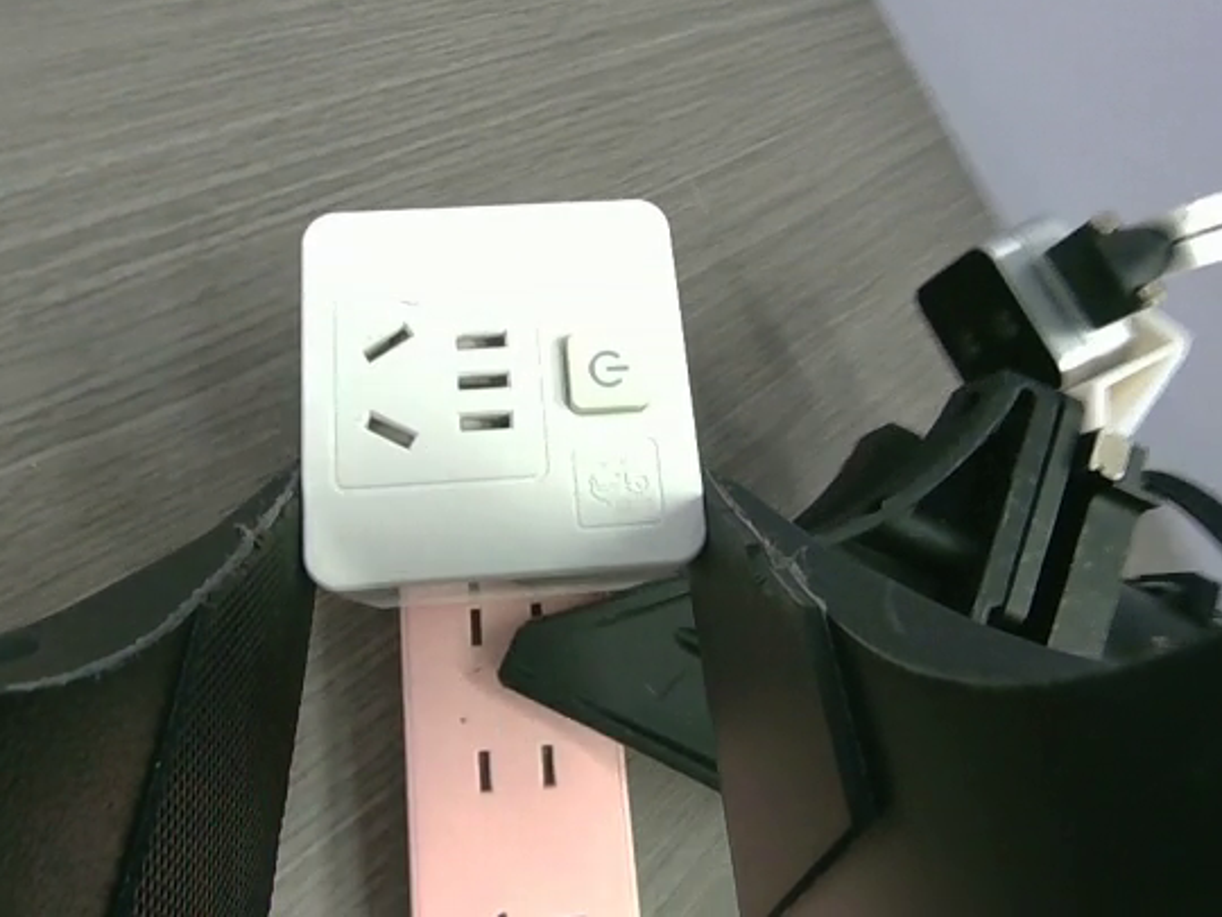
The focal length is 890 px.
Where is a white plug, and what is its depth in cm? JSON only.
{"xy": [501, 417], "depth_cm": 13.2}
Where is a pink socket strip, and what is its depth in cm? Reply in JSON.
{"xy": [517, 791], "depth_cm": 17.6}
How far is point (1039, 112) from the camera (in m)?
0.42
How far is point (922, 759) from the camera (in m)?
0.07
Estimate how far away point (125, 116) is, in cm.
20.9
